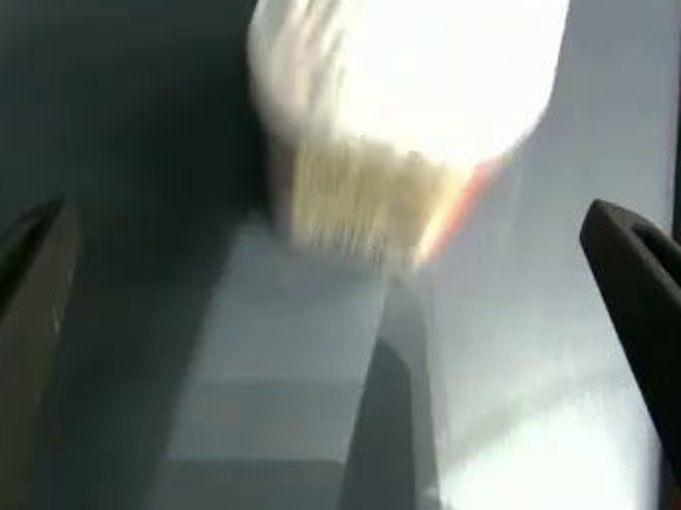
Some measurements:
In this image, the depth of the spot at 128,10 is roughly 0.230 m.
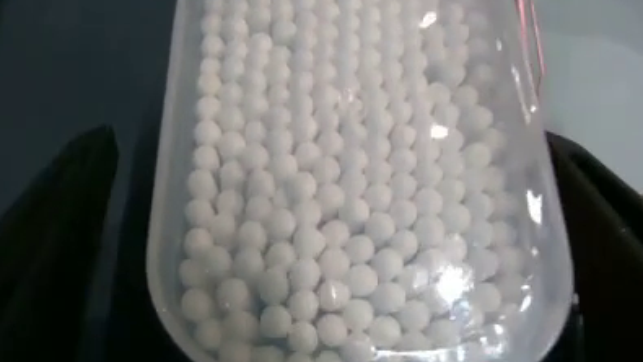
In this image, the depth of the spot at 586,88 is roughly 1.268 m.
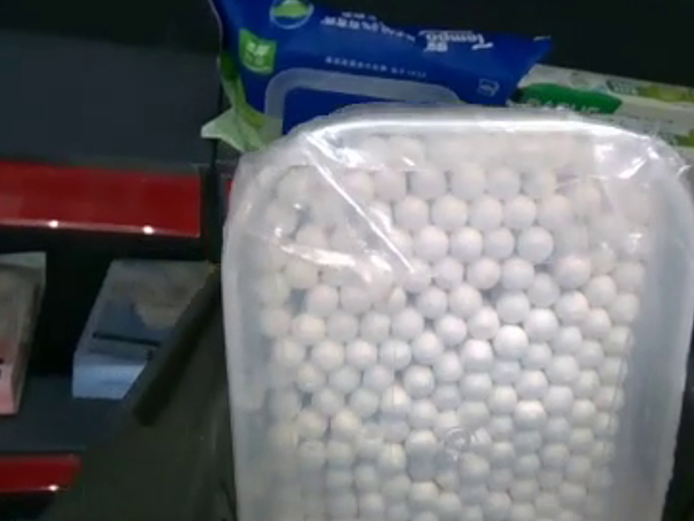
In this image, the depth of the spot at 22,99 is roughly 0.438 m.
